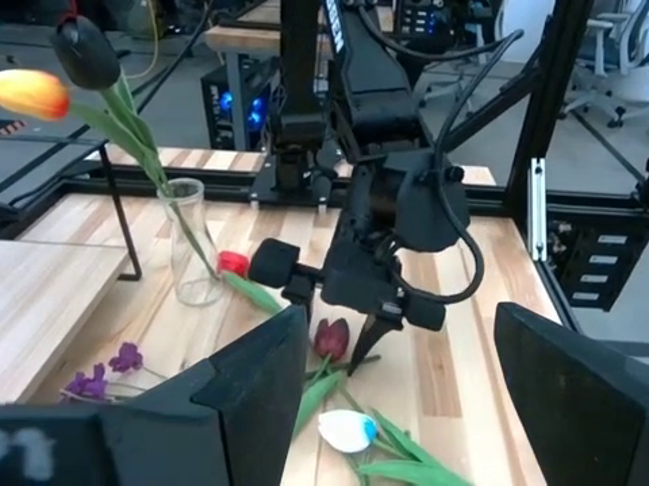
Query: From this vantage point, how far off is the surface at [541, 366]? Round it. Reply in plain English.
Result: Relative to the camera, the surface at [541, 366] sits at a depth of 8 cm.
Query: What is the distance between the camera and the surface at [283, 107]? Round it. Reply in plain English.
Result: Seen from the camera, the surface at [283, 107] lies at a depth of 61 cm.
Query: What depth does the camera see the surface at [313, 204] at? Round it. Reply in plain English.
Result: In camera coordinates, the surface at [313, 204] has a depth of 69 cm.
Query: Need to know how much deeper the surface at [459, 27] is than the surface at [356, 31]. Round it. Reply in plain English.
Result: Behind the surface at [356, 31], at a greater camera distance, sits the surface at [459, 27], by 135 cm.
